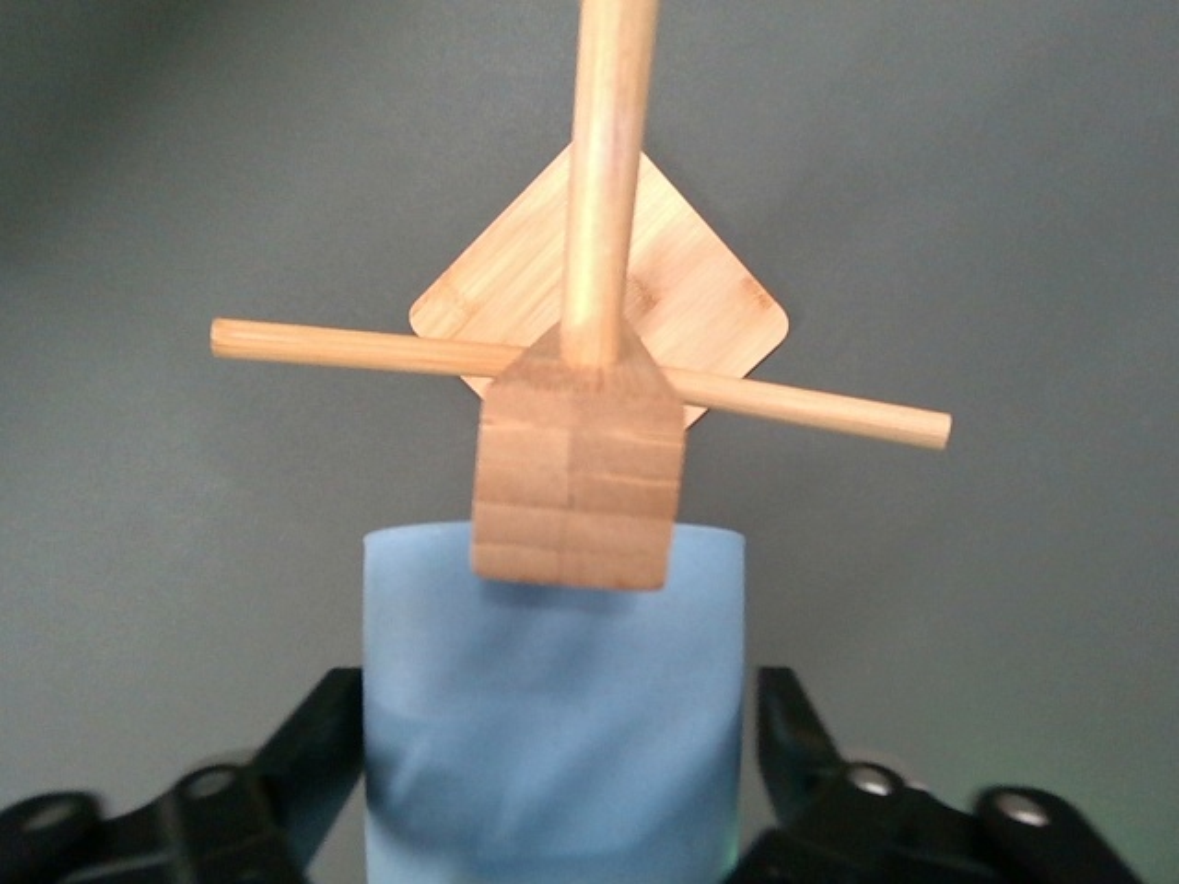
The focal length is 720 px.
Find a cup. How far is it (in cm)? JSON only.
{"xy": [551, 739], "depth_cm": 11.5}
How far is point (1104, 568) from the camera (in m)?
0.445
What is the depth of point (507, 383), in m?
0.087
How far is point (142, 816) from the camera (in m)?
0.108
